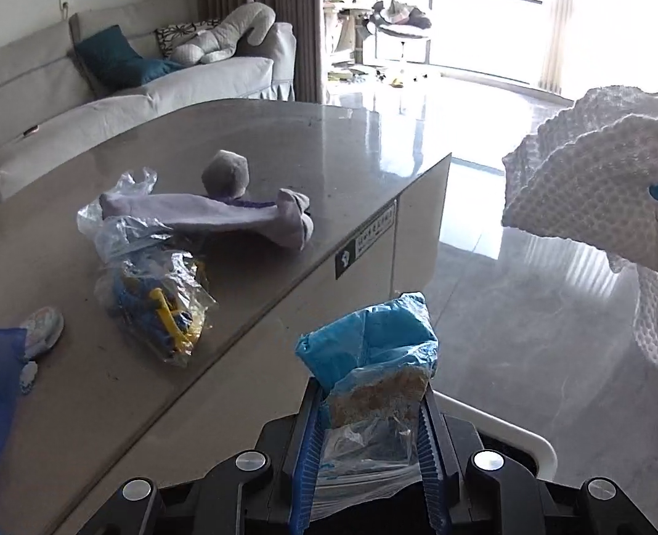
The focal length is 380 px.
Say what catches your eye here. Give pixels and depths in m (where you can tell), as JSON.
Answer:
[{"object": "grey ball", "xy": [227, 174], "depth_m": 0.373}, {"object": "grey table", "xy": [130, 394], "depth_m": 0.210}, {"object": "lilac cloth", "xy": [216, 216]}]

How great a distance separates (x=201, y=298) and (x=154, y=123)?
697 millimetres

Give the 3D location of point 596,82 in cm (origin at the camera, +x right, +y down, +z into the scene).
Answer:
(239.3, -179.9, 256.6)

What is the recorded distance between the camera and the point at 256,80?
1769 mm

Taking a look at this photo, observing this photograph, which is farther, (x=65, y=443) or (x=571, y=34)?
(x=571, y=34)

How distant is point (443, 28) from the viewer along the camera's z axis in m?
3.165

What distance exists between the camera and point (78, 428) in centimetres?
18.8

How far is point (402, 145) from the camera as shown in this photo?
0.519m

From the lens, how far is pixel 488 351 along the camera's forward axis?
0.732 meters

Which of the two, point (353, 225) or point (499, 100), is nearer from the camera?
point (353, 225)

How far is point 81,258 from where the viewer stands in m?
0.339

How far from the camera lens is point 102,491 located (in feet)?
0.560

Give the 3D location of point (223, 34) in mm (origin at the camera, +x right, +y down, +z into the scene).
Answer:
(-582, -1247, 1696)

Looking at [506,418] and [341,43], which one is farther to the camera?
[341,43]

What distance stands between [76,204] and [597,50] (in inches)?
151.49

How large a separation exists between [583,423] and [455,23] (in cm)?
380.7

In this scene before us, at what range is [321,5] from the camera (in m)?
1.830

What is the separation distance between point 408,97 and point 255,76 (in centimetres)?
138.2
